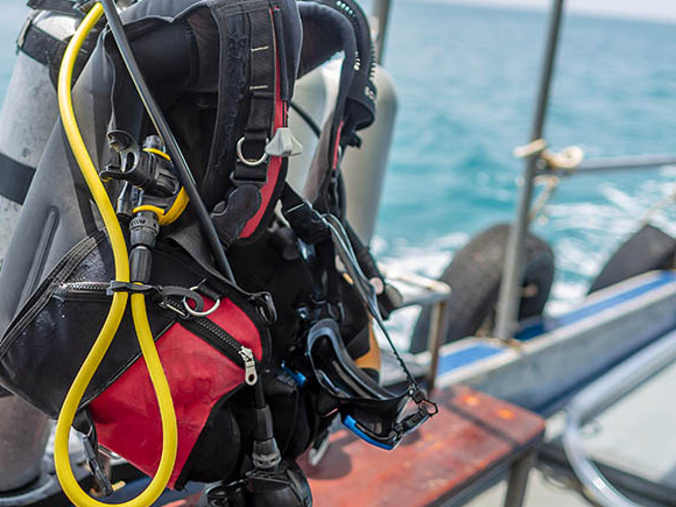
| distance camera to the zipper located at (217, 339) | 5.1 ft. |
| sensor-to-black regulator hose located at (140, 77) distance | 5.1 ft. |
| the black plastic buckle strap located at (258, 99) depth from viewpoint | 5.1 ft. |
| distance from camera to the yellow regulator hose located at (111, 322) | 4.9 ft. |
